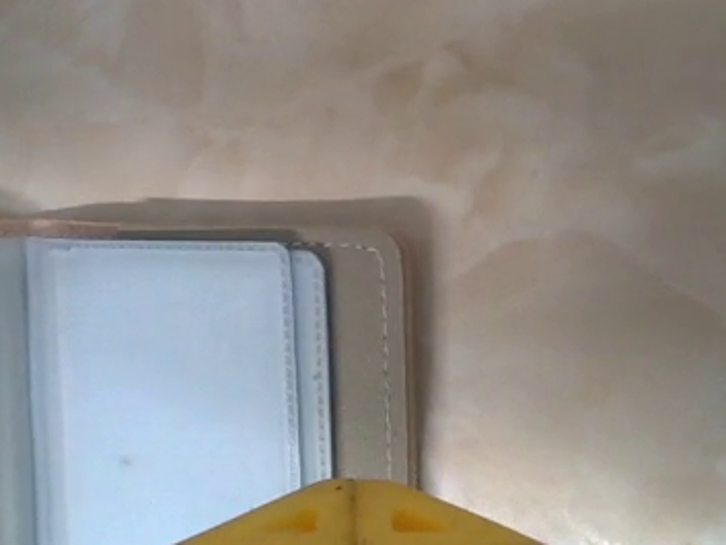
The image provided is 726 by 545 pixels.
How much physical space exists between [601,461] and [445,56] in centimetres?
6.7

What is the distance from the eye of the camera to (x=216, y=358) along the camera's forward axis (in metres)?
0.15

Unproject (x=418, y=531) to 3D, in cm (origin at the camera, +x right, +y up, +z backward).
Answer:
(0.5, -2.5, -8.1)

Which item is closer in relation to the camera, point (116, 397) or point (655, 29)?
point (655, 29)

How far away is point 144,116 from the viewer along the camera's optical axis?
0.503 ft

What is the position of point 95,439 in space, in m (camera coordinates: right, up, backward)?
(-0.052, -0.032, -0.160)

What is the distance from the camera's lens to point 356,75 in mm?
134

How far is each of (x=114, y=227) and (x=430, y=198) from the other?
6.6cm

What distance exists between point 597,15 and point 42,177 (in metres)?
0.11

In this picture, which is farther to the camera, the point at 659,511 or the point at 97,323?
the point at 97,323

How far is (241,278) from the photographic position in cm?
14.4

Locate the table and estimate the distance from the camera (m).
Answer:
(683,23), 0.112 m

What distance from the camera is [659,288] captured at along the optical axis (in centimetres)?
11.8

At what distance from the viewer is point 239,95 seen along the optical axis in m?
0.14

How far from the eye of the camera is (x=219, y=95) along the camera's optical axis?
0.15 meters

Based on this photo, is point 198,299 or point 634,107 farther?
point 198,299

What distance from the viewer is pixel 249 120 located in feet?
0.47
